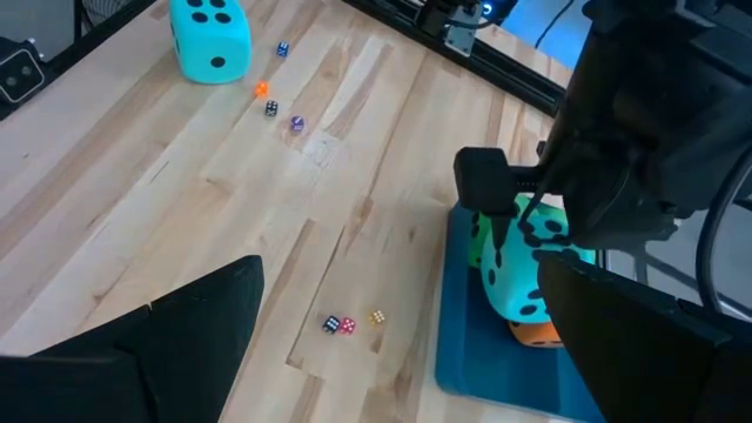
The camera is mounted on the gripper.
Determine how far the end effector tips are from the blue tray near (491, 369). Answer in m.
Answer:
roughly 0.39 m
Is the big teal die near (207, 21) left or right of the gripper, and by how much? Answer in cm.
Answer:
Close to 20 cm left.
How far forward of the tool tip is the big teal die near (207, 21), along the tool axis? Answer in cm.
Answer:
The big teal die near (207, 21) is 38 cm ahead.
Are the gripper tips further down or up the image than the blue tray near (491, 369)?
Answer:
In the image, the gripper tips appear further up.
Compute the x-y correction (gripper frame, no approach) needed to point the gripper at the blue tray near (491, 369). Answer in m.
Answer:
The sideways and vertical offset from the gripper's axis to the blue tray near (491, 369) is 0.12 m right and 0.27 m down.
